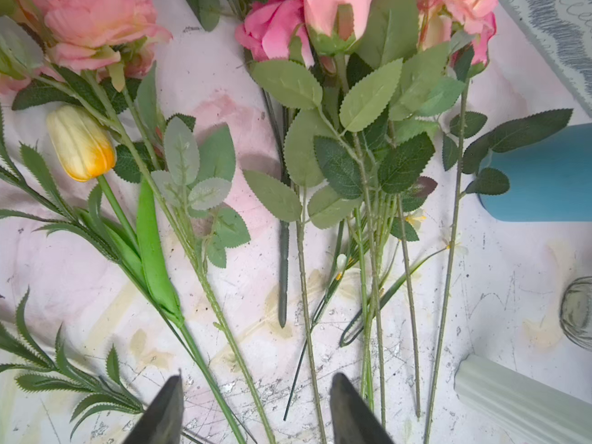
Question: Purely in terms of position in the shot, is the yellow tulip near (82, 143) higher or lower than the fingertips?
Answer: In the shot, the yellow tulip near (82, 143) appears higher than the fingertips.

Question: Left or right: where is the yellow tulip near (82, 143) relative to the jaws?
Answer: I'm going with left.

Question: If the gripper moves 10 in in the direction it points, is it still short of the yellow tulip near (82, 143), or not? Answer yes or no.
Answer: no

